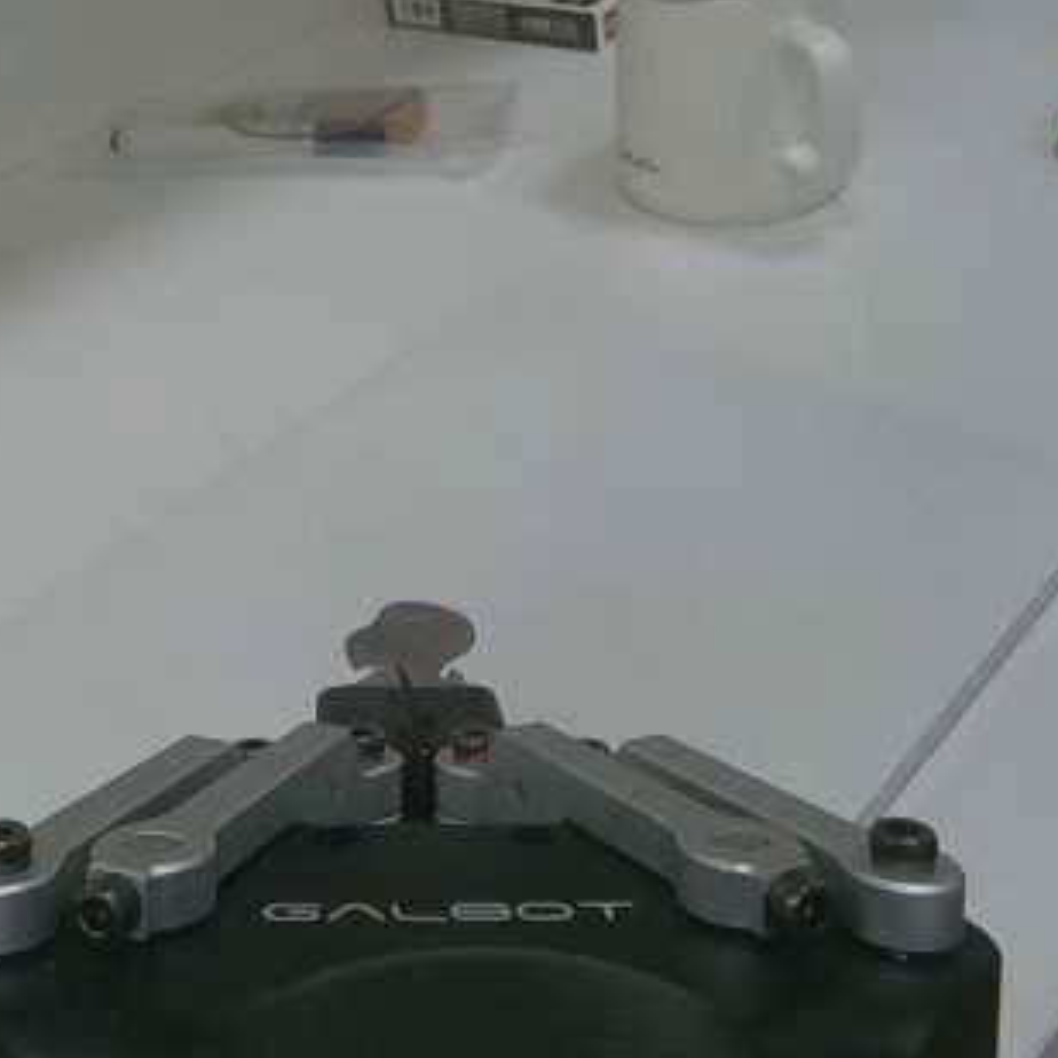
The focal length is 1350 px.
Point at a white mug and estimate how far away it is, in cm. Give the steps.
Position in the image: (736, 77)
Edge pixels: (621, 72), (851, 68)
Span in pixels = √((851 - 621)² + (72 - 68)²) = 230 px
Real span ≈ 8.5 cm
Depth = focal length × real span / span in pixels = 1350 × 8.5 / 230 = 49.9 cm
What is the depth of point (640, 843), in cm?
15.1
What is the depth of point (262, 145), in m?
0.634
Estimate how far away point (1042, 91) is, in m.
0.575
